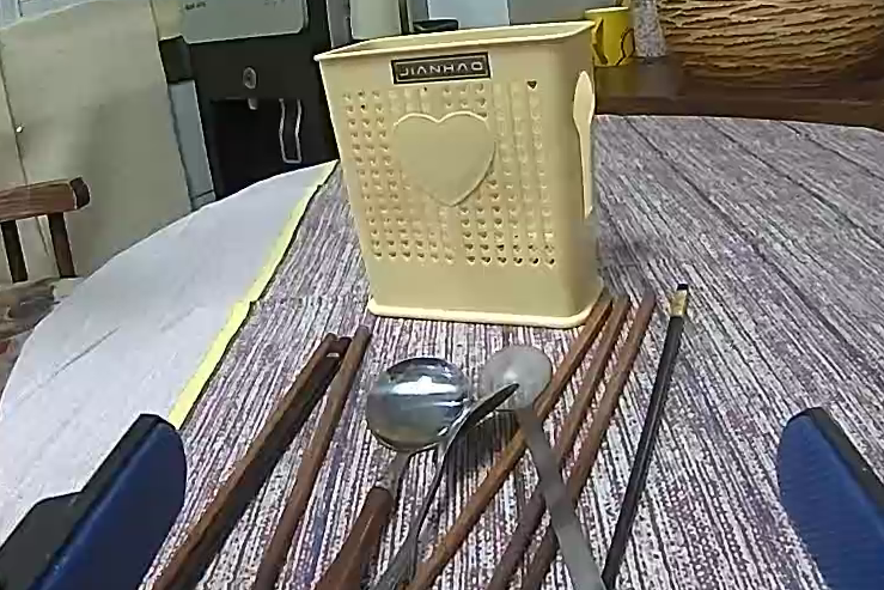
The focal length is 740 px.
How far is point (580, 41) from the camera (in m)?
0.350
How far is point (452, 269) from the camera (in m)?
0.399
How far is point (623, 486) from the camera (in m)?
0.258
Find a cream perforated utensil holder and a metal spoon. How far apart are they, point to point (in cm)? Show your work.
Cream perforated utensil holder: at (464, 139), depth ≈ 36.6 cm
Metal spoon: at (518, 371), depth ≈ 32.2 cm
Gap in the image plane ≈ 10.9 cm
Depth gap = 36.6 − 32.2 = 4.4 cm
Distance = √(gap in the image plane² + depth gap²) = √(10.9² + 4.4²) = 11.8 cm
